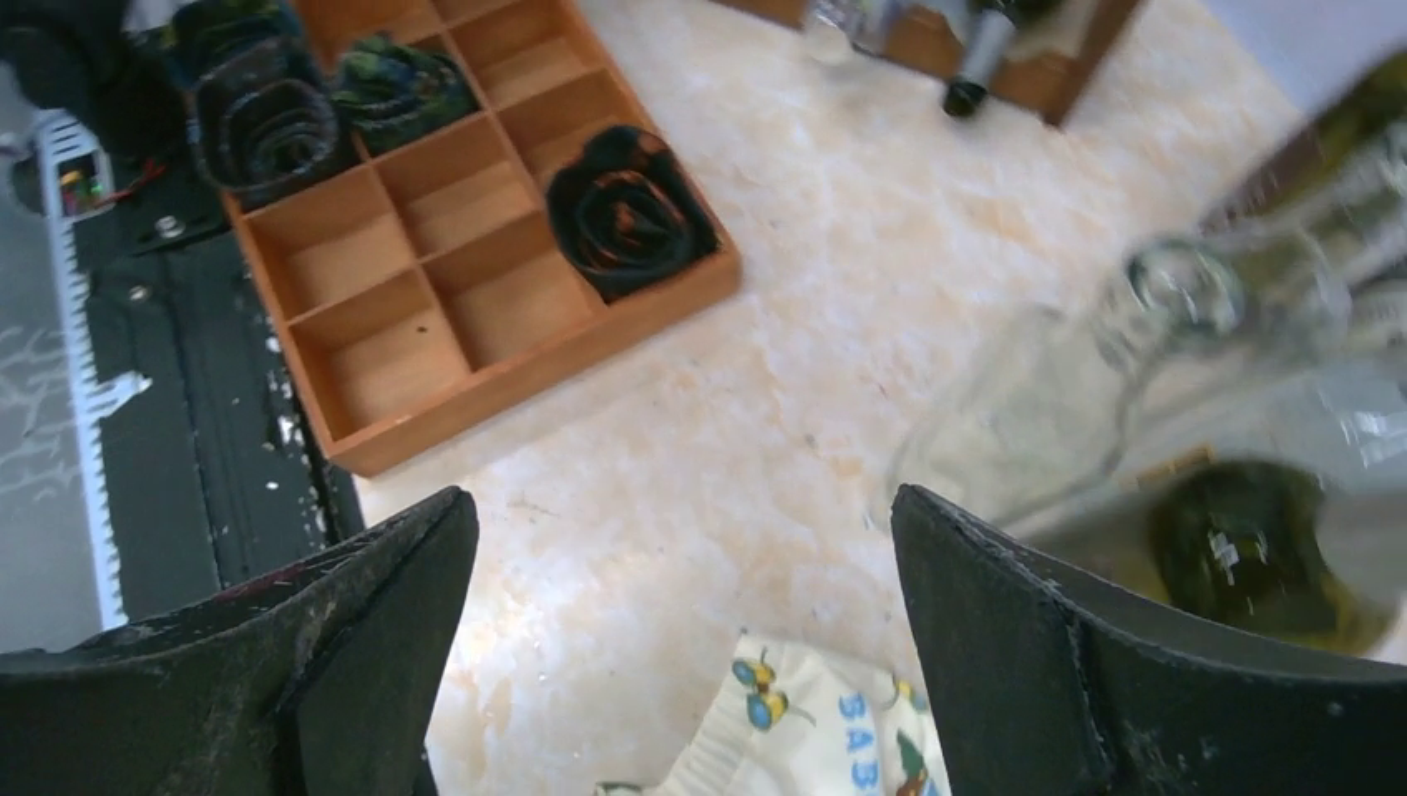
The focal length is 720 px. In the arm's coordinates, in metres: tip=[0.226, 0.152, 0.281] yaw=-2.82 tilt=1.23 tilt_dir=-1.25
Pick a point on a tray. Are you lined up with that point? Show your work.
Tray: at (412, 286)
Spot straight below the gripper: (688, 612)
Offset right in the image ≈ -0.170 m
Offset up in the image ≈ 0.191 m
Image right, in the arm's axes = (cos(yaw), sin(yaw)) = (cos(-2.82), sin(-2.82)) = (-0.949, -0.316)
Image up, in the arm's axes = (-sin(yaw), cos(yaw)) = (0.316, -0.949)
Move = offset right × image right + offset up × image up = -0.170 × (-0.949, -0.316) + 0.191 × (0.316, -0.949) = (0.222, -0.128) m
Target = tip + move = (0.226, 0.152) + (0.222, -0.128) = (0.448, 0.024) m
Length of the move = √(0.222² + (-0.128)²) = 0.256 m
Lined up (within 0.02 m)? 0.256 ≥ 0.02, so no
